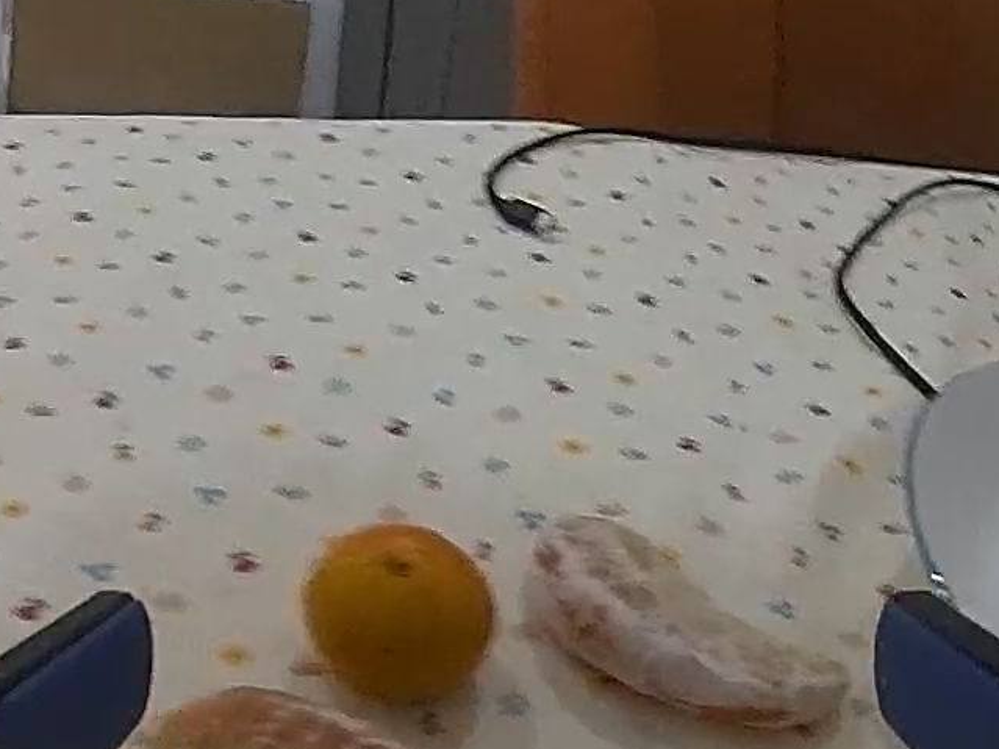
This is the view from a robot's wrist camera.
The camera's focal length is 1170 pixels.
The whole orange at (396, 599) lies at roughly 244 millimeters from the camera.
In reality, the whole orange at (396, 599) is 42 millimeters wide.
